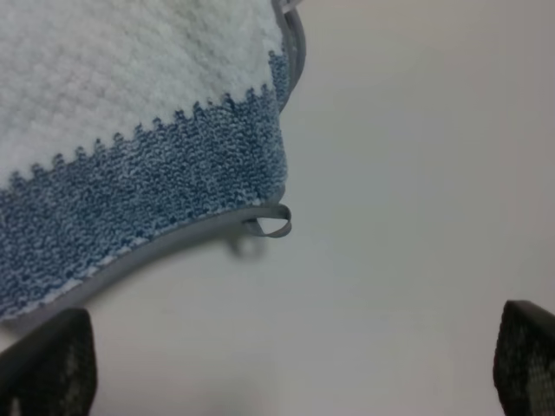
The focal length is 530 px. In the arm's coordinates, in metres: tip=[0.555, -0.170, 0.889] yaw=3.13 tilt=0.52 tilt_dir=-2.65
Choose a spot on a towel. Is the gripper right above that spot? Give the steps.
Towel: pixel (141, 106)
Where the gripper would land: (152, 241)
Offset right in the picture ≈ -0.004 m
Offset up in the picture ≈ 0.056 m
Picture right, in the arm's axes = (cos(yaw), sin(yaw)) = (cos(3.13), sin(3.13)) = (-1.000, 0.012)
Picture up, in the arm's axes = (-sin(yaw), cos(yaw)) = (-0.012, -1.000)
Move = offset right × picture right + offset up × picture up = -0.004 × (-1.000, 0.012) + 0.056 × (-0.012, -1.000) = (0.003, -0.056) m
New position = tip + move = (0.555, -0.170) + (0.003, -0.056) = (0.558, -0.226) m
Distance to move = √(0.003² + (-0.056)²) = 0.056 m
Lined up (within 0.02 m)? 0.056 ≥ 0.02, so no
